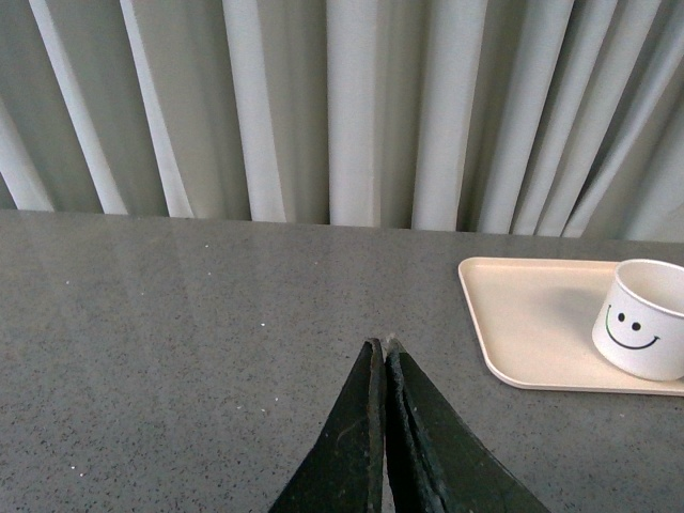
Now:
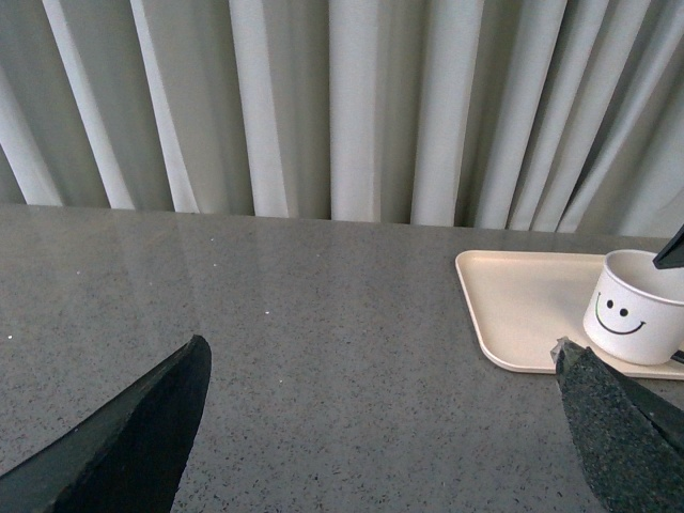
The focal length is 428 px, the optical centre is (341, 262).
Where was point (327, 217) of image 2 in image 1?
[326, 222]
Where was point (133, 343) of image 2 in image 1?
[122, 358]
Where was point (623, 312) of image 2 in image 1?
[635, 326]
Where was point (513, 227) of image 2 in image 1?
[517, 231]
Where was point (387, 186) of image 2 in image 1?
[387, 190]
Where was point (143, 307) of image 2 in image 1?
[134, 319]
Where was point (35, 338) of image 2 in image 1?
[21, 353]
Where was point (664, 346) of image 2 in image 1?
[677, 362]
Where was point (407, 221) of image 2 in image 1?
[408, 226]
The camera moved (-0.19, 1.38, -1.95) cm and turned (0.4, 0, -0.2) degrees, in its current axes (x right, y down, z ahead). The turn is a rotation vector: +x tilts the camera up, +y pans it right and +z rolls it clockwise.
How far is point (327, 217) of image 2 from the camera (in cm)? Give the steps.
Match in image 1: (326, 222)
Lens distortion: small
Without the rotation = (326, 222) rotated by (-0.4, 0, 0.2) degrees = (326, 225)
Parallax in y = 225 - 217 = 8 px, too small to triangulate
Depth ≈ 74.7 cm
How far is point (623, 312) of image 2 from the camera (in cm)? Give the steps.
Match in image 1: (635, 326)
Lens distortion: small
Without the rotation = (635, 326) rotated by (-0.4, 0, 0.2) degrees = (635, 330)
Parallax in y = 330 - 312 = 18 px
Pixels from centre = 330 - 262 = 68 px
Depth = (focal length * move down - pixels from centre * move ahead) / parallax = (428 * 1.38 - 68 * (-1.95)) / 18 = (590.64 - (-132.6)) / 18 = 723.24 / 18 = 40.2 cm
